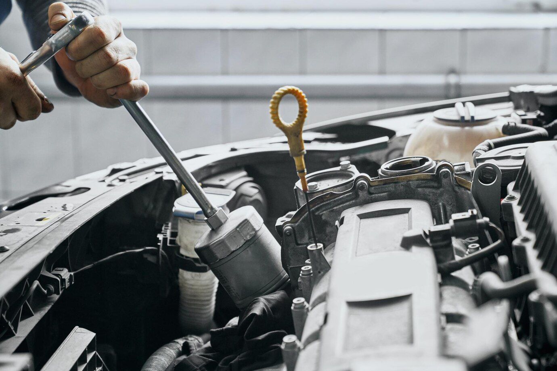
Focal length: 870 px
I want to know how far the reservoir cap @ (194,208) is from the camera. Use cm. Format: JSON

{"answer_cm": 104.3}

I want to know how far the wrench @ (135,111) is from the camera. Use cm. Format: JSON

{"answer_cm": 98.1}

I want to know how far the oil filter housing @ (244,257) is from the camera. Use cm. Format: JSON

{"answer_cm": 94.9}

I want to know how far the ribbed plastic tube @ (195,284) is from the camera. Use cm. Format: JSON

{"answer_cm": 107.7}

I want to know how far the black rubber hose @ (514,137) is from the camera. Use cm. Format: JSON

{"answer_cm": 107.2}

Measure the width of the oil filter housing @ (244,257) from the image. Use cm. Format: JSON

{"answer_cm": 7.7}

